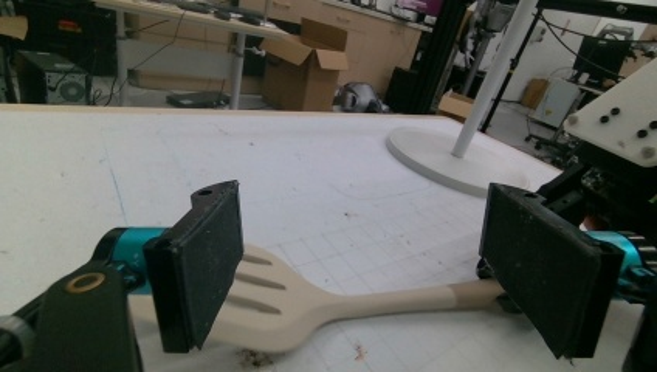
- Locate a slotted blade and estimate the distance from the camera (metres).
- (264, 298), 0.2 metres
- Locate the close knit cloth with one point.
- I can't see the close knit cloth here.
